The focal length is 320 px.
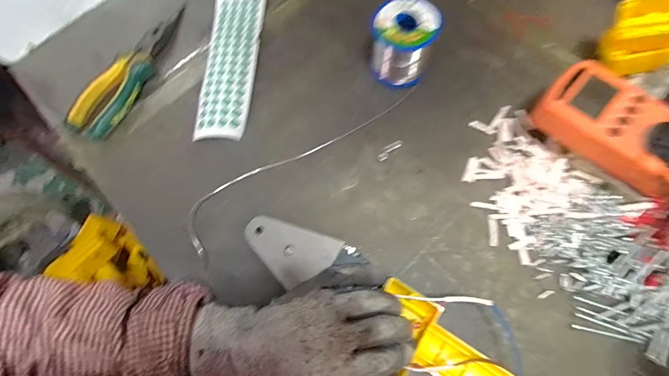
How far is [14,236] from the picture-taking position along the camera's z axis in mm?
785

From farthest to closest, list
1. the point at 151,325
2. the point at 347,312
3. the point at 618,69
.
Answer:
the point at 618,69, the point at 151,325, the point at 347,312

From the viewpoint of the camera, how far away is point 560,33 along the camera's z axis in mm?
371

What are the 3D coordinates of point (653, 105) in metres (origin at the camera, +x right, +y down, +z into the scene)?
(0.269, -0.070, 0.264)

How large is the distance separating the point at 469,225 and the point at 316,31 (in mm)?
289

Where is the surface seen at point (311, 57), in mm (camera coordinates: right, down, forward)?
(-27, -155, 384)

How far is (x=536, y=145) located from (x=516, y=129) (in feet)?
0.085

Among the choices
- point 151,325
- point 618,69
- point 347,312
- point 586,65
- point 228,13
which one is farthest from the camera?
point 228,13

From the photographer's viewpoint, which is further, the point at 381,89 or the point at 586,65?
the point at 381,89

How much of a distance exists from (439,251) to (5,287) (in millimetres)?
368

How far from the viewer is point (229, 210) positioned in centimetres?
33.4

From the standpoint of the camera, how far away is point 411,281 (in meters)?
0.303

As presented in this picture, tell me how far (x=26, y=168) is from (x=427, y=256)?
1539 mm

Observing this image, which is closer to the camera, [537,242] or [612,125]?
[612,125]

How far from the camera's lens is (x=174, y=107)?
37.6 cm

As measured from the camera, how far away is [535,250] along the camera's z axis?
0.979 feet

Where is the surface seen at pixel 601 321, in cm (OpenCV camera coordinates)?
(23.2, 11.7, 27.5)

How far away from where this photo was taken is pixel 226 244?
324 mm

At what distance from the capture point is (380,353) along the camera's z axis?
22.9 centimetres

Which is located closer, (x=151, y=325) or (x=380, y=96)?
(x=151, y=325)

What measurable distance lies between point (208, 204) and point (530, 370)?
1.096ft

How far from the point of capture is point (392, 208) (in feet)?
1.074

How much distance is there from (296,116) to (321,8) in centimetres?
15.2
